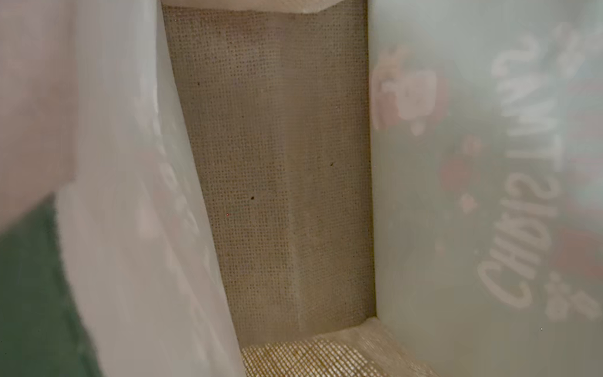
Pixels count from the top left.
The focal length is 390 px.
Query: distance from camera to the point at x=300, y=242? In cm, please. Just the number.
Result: 27.1
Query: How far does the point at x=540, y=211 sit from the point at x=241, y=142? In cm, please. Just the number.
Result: 15.1
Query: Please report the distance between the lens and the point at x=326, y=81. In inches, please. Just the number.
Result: 10.4
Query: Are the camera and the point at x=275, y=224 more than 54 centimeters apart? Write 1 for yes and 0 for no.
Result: 0
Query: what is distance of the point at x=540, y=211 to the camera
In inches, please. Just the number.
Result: 7.6
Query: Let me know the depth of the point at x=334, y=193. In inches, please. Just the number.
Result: 10.9
